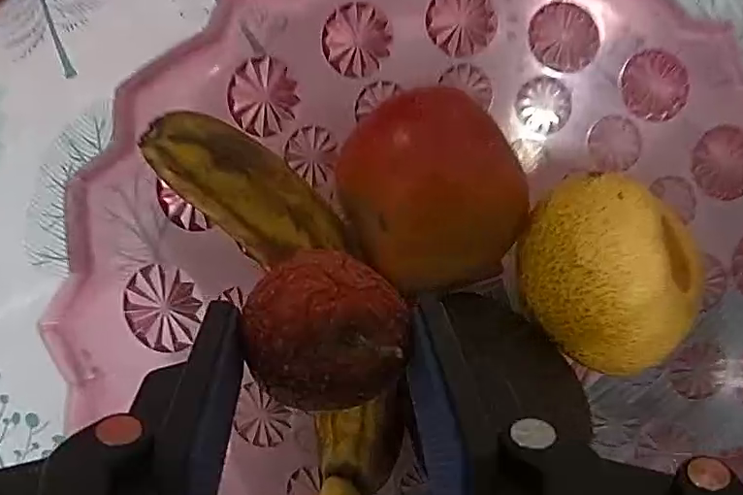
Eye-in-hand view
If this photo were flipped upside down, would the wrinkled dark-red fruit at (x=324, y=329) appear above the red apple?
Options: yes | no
yes

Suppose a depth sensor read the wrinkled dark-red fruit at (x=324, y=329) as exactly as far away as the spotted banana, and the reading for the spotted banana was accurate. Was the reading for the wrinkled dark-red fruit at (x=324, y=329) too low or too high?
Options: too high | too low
too high

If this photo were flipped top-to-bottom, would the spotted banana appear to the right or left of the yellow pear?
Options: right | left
left

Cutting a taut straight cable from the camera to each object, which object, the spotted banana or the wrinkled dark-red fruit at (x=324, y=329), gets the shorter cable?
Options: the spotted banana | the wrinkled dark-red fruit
the wrinkled dark-red fruit

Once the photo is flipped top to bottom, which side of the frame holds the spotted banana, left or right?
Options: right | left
left

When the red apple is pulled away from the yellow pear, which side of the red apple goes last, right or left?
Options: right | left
right

